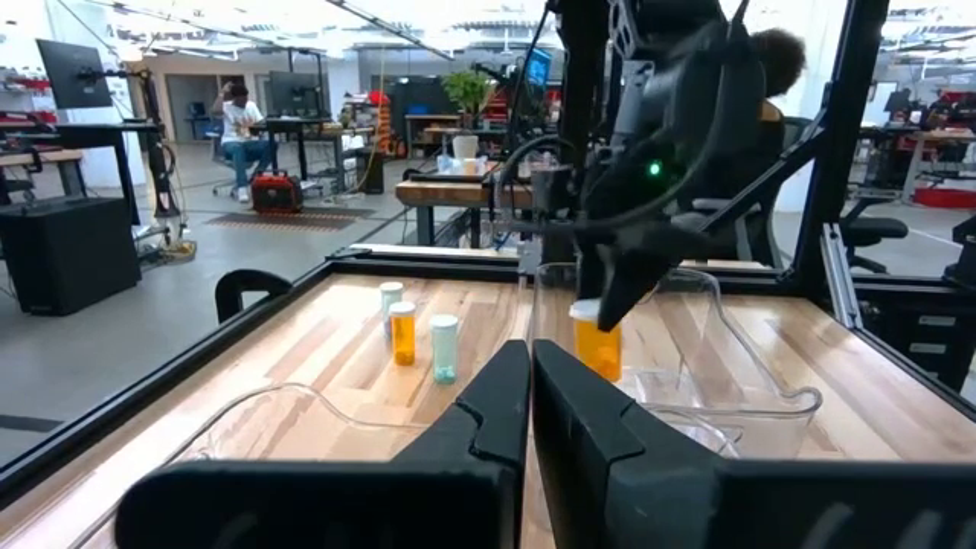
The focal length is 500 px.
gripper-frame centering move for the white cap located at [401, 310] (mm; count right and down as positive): (-102, 146)
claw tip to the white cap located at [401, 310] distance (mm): 405
